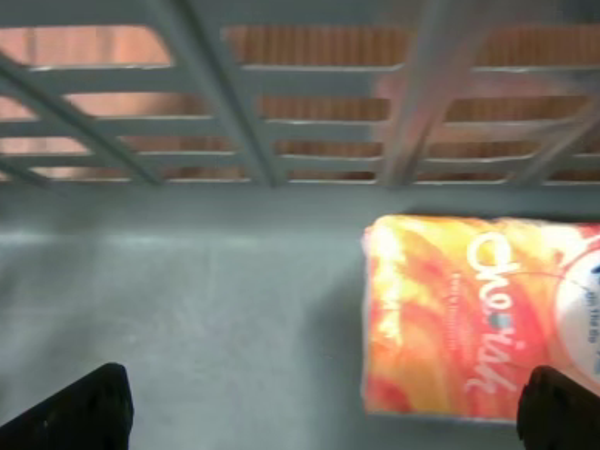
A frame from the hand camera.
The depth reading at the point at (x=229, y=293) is 0.161 m.
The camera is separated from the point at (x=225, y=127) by 0.101 m.
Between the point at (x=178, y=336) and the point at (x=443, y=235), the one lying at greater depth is the point at (x=178, y=336).
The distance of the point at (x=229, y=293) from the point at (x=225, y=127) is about 0.073 m.
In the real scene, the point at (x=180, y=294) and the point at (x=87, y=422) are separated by 0.078 m, point to point.
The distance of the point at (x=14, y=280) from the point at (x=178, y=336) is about 0.058 m.
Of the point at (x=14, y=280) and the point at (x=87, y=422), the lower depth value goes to the point at (x=87, y=422).
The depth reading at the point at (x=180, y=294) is 0.163 m.
